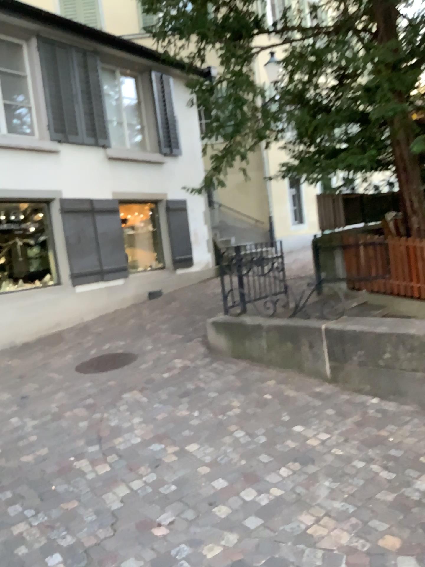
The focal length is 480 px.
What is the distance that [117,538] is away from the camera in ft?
7.91

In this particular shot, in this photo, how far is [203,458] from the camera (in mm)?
3137

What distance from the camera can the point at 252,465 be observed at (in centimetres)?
300

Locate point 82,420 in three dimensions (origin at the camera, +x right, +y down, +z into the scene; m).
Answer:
(-1.06, 1.18, 3.92)

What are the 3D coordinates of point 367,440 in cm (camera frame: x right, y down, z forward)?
(104, 109, 320)

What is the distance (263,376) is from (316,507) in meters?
2.08

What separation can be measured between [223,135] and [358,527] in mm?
3183

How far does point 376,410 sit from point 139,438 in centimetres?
182

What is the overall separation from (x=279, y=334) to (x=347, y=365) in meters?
0.84

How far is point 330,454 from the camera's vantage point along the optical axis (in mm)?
3055

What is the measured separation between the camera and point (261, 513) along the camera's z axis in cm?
251

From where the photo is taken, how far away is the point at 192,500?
8.77ft

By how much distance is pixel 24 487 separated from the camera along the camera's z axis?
117 inches

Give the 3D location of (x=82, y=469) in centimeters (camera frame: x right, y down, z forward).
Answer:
(-85, 126, 312)

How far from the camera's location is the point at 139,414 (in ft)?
12.9

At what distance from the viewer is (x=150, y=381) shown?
473 centimetres
